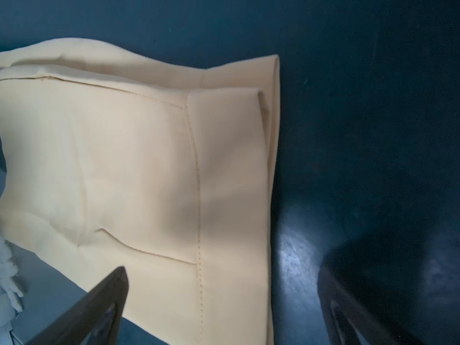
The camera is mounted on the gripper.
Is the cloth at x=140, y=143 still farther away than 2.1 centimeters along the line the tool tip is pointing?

yes

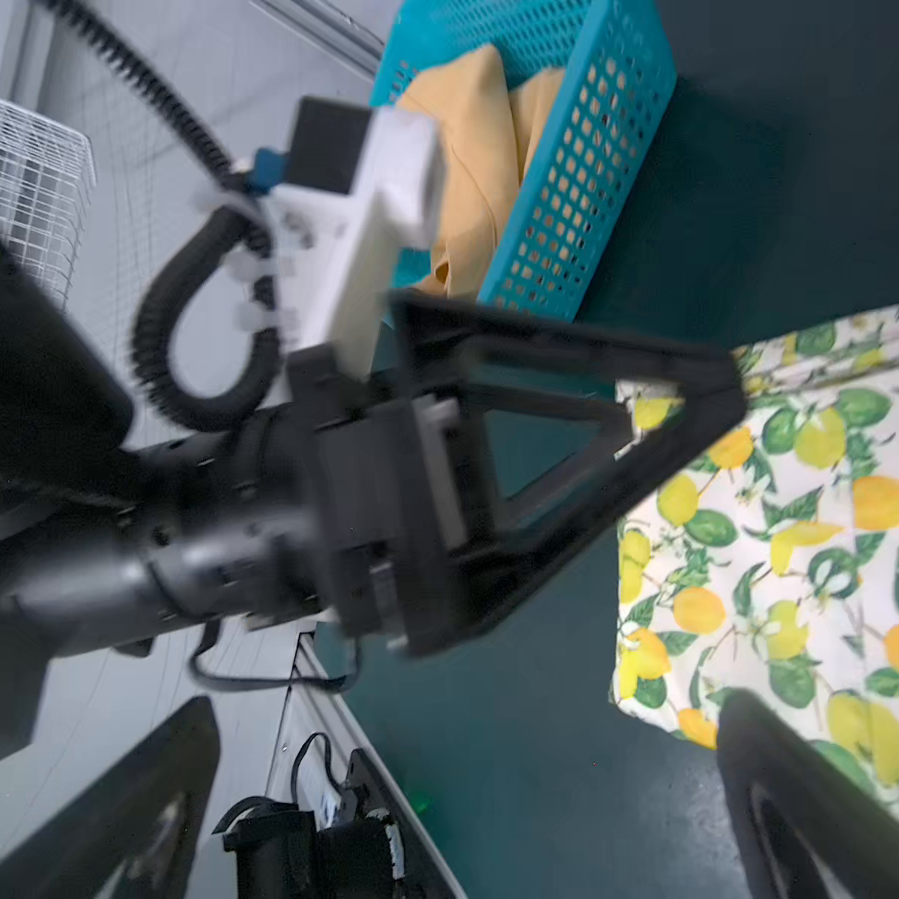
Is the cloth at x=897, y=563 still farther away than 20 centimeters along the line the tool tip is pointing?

no

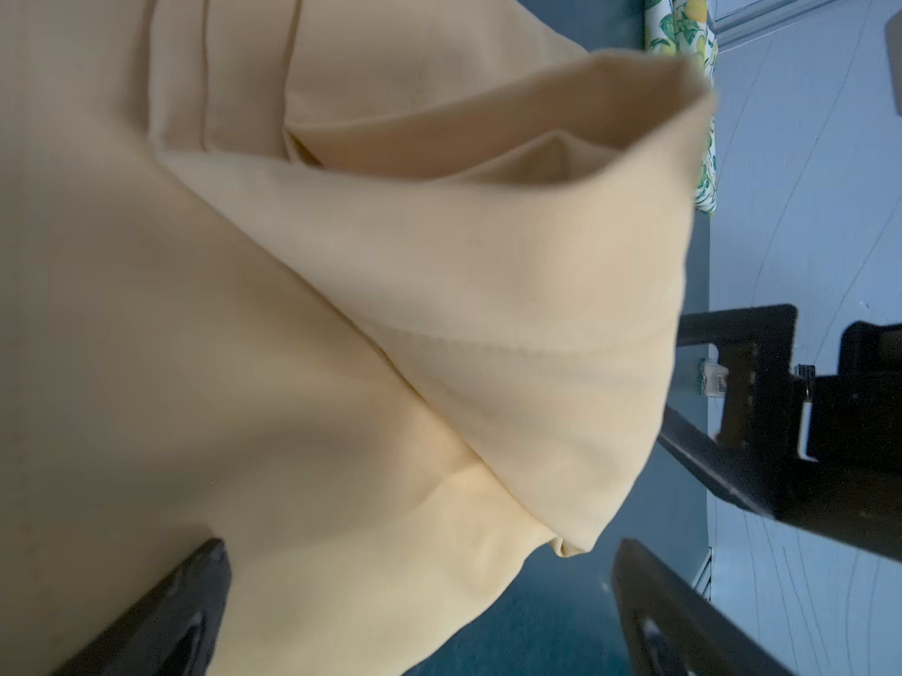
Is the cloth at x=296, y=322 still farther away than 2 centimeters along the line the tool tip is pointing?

yes

